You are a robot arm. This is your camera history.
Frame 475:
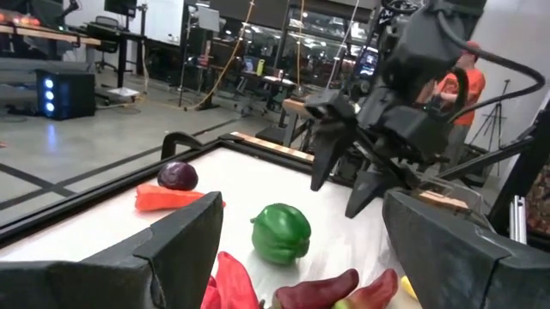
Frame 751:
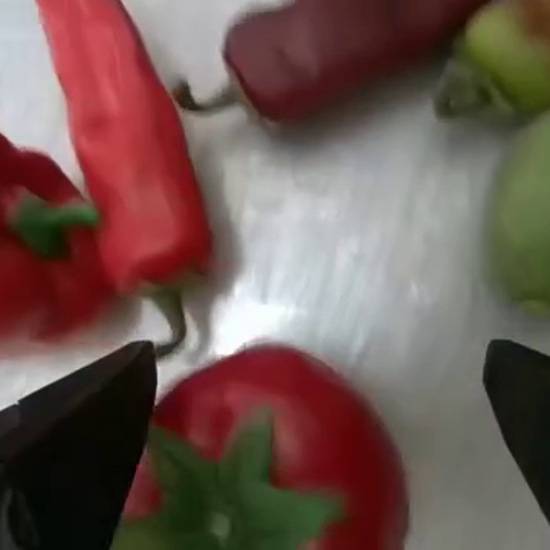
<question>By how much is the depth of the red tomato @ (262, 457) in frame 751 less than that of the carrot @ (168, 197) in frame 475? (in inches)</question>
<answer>13.6in</answer>
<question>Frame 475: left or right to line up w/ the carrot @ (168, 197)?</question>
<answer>Left</answer>
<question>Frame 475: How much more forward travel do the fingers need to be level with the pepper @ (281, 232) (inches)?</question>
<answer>8.8in</answer>
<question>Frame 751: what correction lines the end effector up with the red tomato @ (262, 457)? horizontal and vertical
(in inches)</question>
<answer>0.5in to the left and 0.5in down</answer>
